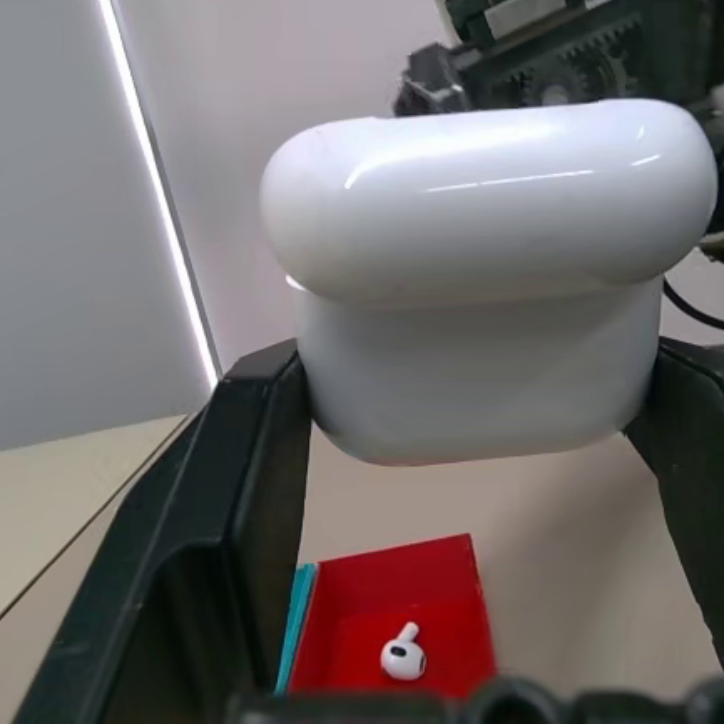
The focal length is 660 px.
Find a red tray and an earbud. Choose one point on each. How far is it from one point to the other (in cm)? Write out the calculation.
Red tray: pixel (356, 619), depth ≈ 29.5 cm
Earbud: pixel (402, 656), depth ≈ 25.3 cm
Gap across the image ≈ 2.1 cm
Depth gap = 29.5 − 25.3 = 4.2 cm
Straight-line distance = √(gap across the image² + depth gap²) = √(2.1² + 4.2²) = 4.7 cm
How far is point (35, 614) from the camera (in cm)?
36.0
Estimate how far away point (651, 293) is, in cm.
8.3
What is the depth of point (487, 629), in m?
0.266
